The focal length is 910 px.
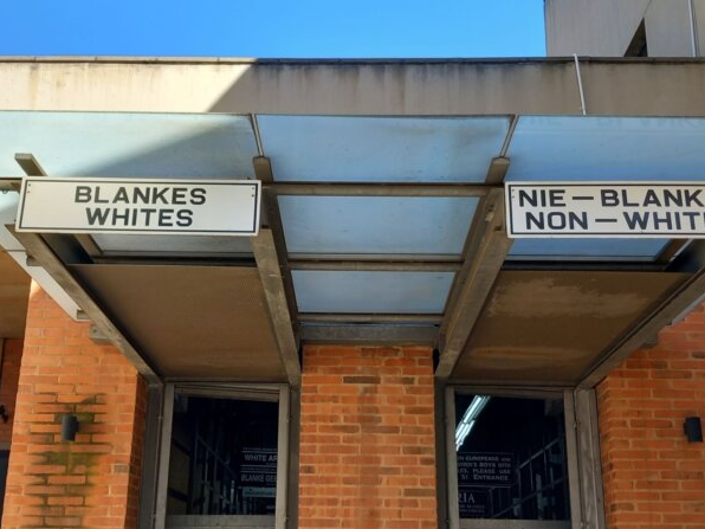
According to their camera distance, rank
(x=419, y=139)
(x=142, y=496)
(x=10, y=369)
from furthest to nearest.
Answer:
(x=10, y=369) > (x=142, y=496) > (x=419, y=139)

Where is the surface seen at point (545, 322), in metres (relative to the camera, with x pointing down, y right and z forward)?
(0.38, 1.24, 5.93)

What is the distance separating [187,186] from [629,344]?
11.0 ft

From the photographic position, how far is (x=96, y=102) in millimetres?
7996

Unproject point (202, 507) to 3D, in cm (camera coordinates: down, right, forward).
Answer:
(218, -135, 813)

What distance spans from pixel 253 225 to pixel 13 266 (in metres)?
6.40

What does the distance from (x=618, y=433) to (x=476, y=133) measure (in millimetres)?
3697

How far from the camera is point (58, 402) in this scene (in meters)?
7.09

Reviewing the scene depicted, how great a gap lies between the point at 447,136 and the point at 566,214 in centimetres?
69

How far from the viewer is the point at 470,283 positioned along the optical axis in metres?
5.15

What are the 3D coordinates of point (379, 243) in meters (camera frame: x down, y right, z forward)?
(-0.12, 0.15, 5.26)

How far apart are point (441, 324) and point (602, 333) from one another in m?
1.14

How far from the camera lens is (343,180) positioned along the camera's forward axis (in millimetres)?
4557

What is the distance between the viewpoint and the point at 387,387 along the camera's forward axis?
714 cm

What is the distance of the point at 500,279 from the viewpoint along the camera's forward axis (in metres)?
5.26

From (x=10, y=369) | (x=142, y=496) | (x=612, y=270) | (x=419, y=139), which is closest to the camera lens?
(x=419, y=139)

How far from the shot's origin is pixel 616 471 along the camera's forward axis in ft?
22.7

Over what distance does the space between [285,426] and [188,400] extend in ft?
3.18

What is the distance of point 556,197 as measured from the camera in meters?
4.40

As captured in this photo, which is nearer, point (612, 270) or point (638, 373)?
point (612, 270)

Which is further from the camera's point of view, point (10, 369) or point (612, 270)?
point (10, 369)

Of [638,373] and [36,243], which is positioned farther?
[638,373]

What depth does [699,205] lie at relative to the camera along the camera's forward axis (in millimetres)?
4444
